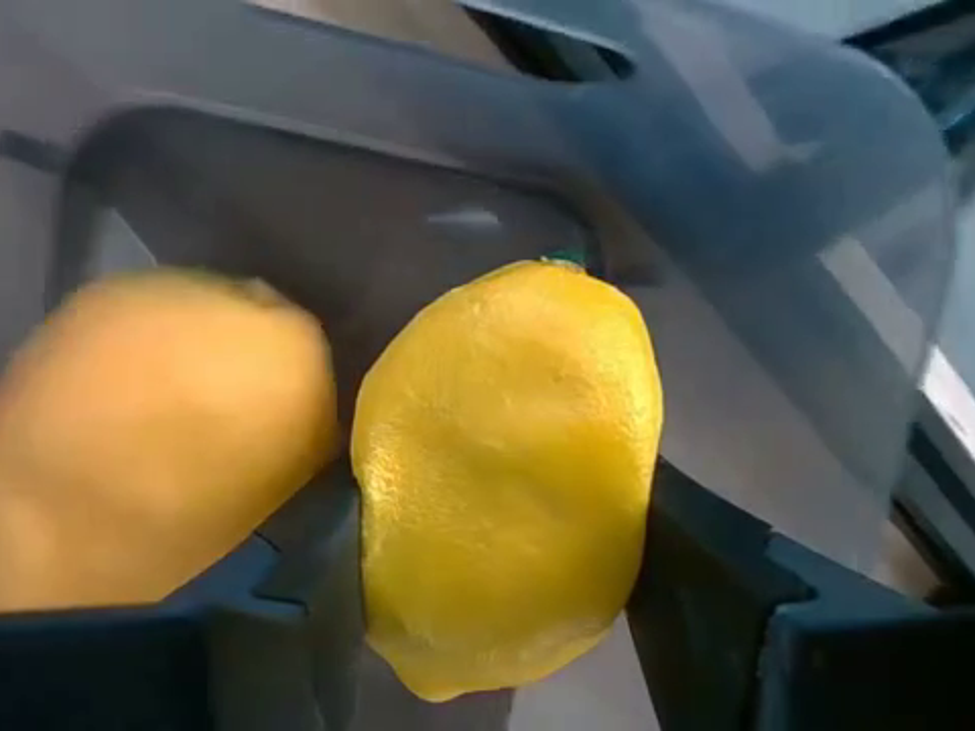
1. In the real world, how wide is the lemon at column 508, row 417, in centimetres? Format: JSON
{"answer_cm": 3.8}
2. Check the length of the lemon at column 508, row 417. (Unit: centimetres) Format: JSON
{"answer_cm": 5.8}
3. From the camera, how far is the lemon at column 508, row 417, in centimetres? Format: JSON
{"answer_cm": 8.5}
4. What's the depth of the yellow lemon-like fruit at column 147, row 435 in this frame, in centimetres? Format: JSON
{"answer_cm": 8.9}
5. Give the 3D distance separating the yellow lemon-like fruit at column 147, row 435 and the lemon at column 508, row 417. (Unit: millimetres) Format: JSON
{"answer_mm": 49}
